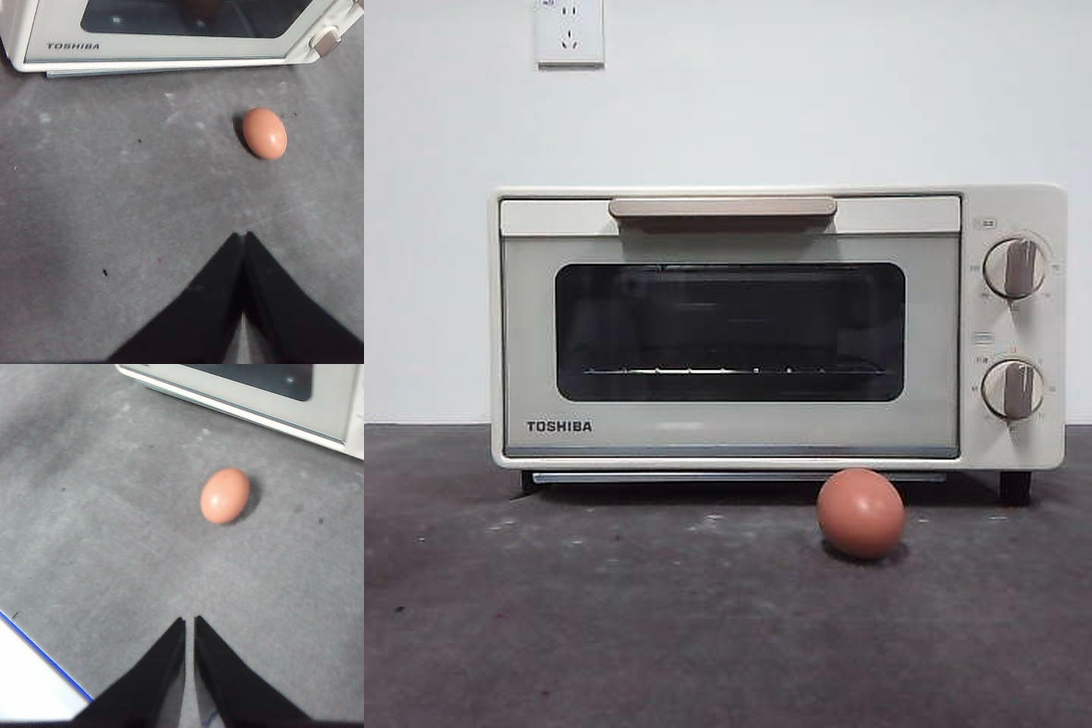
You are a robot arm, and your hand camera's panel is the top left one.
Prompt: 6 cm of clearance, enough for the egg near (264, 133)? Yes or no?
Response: yes

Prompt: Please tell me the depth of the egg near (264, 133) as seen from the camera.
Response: 439 mm

